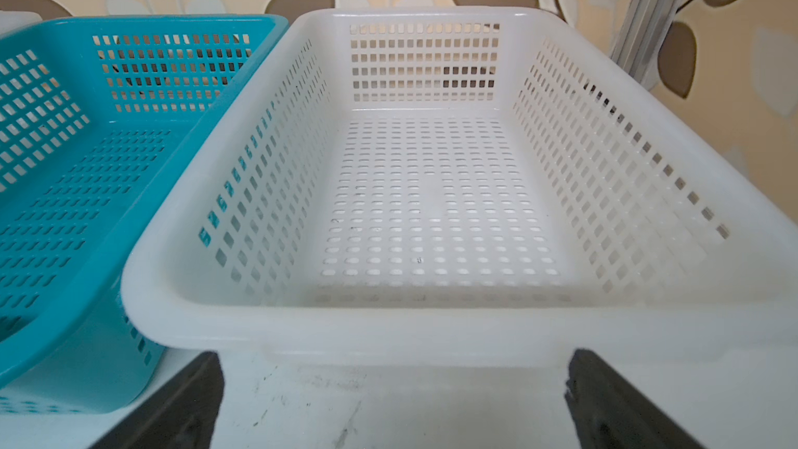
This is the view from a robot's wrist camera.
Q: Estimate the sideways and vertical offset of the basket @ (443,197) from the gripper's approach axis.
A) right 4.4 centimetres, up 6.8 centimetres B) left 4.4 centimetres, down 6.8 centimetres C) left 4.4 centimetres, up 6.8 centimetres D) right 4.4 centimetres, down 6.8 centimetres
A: D
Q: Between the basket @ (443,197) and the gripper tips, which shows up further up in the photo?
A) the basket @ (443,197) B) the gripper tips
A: A
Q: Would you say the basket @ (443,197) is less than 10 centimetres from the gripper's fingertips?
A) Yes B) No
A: B
